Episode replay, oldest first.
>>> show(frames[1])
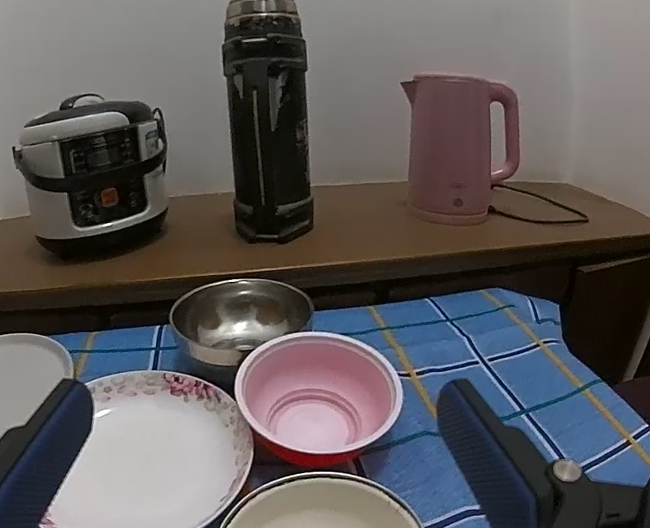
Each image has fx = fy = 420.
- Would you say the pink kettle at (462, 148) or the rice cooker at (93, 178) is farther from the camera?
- the pink kettle
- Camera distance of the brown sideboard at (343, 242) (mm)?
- 552 mm
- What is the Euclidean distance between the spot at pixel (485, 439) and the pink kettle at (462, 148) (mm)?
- 583 mm
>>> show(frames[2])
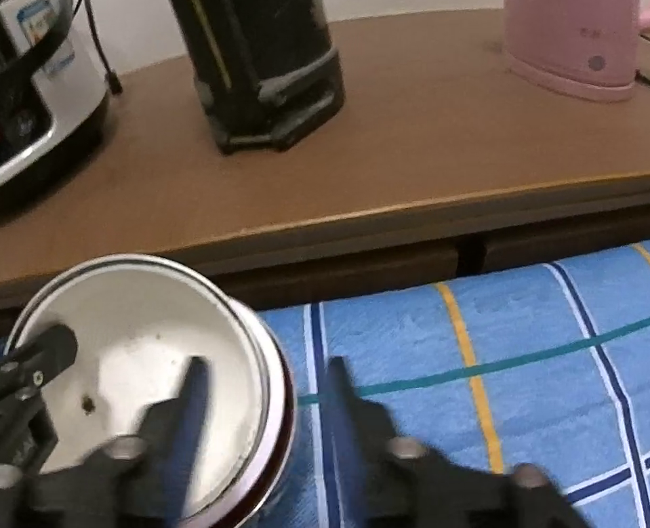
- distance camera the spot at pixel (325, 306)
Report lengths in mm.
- 248 mm
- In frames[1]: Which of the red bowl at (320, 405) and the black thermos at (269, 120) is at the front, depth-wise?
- the red bowl
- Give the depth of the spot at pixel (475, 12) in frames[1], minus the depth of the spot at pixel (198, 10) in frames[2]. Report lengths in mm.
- 594 mm
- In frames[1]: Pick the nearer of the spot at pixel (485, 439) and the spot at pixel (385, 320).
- the spot at pixel (485, 439)
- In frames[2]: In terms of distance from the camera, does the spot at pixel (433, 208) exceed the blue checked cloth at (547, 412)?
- yep
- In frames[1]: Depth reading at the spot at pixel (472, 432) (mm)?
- 90 mm
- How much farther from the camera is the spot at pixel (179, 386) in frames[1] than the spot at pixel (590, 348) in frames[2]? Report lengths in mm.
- 117 mm
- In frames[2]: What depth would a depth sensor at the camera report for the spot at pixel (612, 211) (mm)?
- 245 mm
